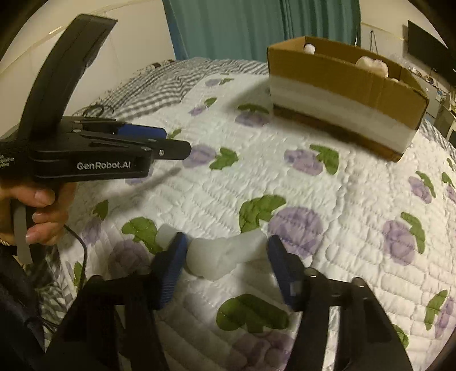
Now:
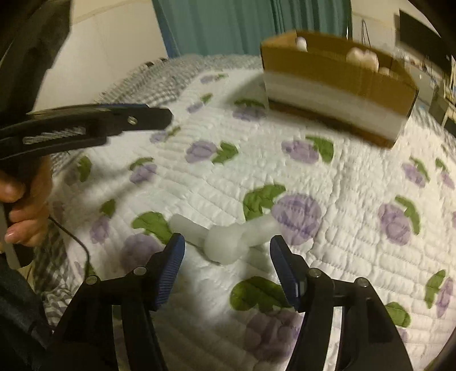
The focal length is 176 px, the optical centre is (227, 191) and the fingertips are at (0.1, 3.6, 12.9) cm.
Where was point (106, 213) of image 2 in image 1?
[99, 214]
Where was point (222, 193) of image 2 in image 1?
[217, 201]
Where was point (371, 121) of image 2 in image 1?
[378, 132]
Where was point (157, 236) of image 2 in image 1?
[145, 243]
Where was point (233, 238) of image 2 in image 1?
[224, 252]
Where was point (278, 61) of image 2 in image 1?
[285, 65]
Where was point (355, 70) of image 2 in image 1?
[365, 76]
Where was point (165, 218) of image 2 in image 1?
[156, 225]
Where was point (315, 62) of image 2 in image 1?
[323, 68]
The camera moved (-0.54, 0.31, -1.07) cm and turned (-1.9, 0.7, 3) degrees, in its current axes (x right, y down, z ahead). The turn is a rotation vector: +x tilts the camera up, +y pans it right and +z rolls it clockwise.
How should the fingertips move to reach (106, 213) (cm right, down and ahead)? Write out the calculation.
In image 1: (99, 214)
Lens distortion: too large to triangulate
Estimated depth ≈ 17.8 cm
Right of the camera ≈ -15.0 cm
Down from the camera ≈ 2.7 cm
From the fingertips = (right, down, depth) - fingertips = (-15.0, 2.7, 17.8) - (0.1, 3.6, 12.9) = (-15.1, -0.9, 4.9) cm
Between the fingers? no
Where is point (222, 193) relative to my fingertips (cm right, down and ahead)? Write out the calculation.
In image 1: (217, 201)
Lens distortion: small
Corrected for the turn = (217, 201) rotated by (1.9, -0.7, -3) degrees = (215, 196)
Disparity in x = 215 - 222 = -7 px, too small to triangulate
Estimated depth ≈ 17.3 cm
Right of the camera = (x - centre x) · depth / focal length = (222 - 227) · 17.3 / 176 = -0.5 cm
Down from the camera = (y - centre y) · depth / focal length = (193 - 191) · 17.3 / 176 = 0.2 cm
From the fingertips = (right, down, depth) - fingertips = (-0.5, 0.2, 17.3) - (0.1, 3.6, 12.9) = (-0.6, -3.4, 4.4) cm
Between the fingers? no
